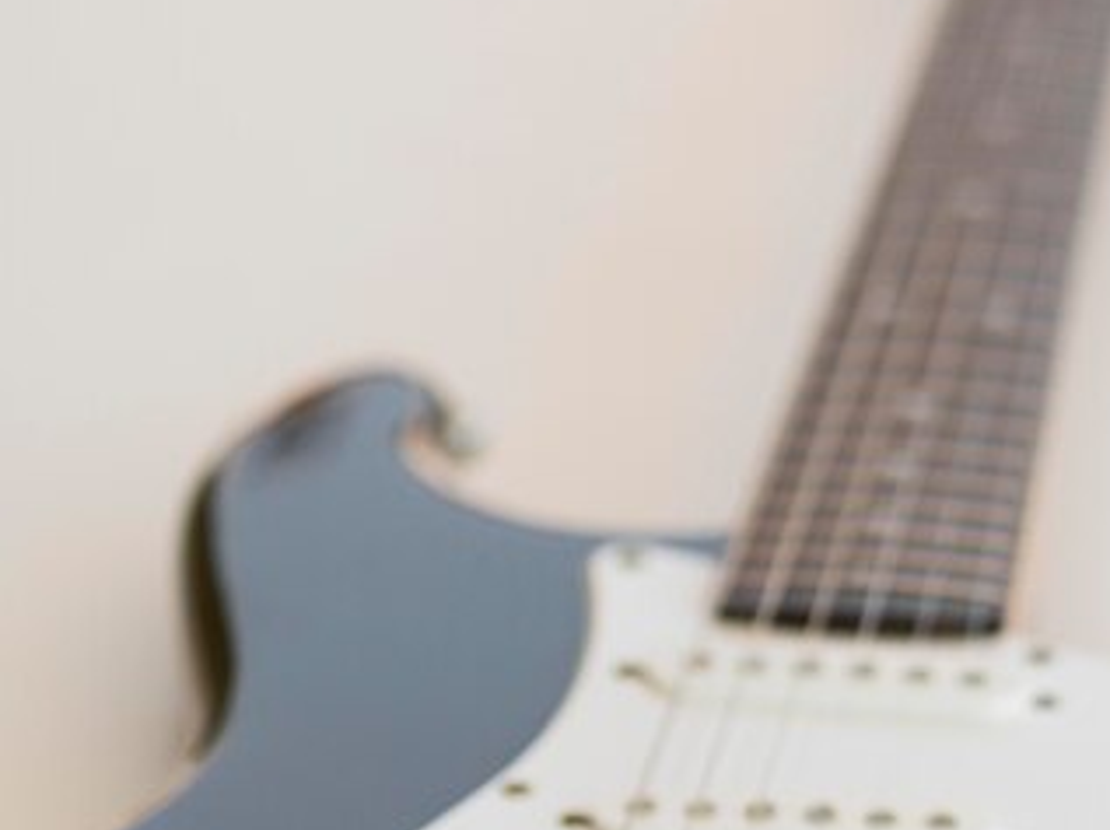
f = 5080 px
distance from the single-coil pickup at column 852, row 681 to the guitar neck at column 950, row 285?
6.8 inches.
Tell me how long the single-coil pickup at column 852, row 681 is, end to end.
3.2 inches.
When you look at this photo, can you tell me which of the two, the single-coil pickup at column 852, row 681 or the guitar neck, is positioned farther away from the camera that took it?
The guitar neck.
